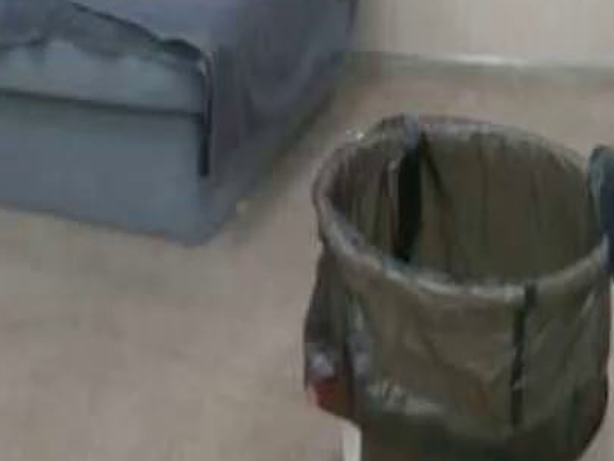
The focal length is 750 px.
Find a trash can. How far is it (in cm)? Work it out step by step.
Position in the image: (458, 358)
Edges: (304, 351), (606, 371)
Size in pixels = √((606 − 304)² + (371 − 351)²) = 303 px
True size ≈ 23.6 cm
Depth = focal length × true size / size in pixels = 750 × 23.6 / 303 = 58.4 cm
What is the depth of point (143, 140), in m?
1.110
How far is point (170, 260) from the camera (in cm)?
111.2
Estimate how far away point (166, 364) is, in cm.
92.3
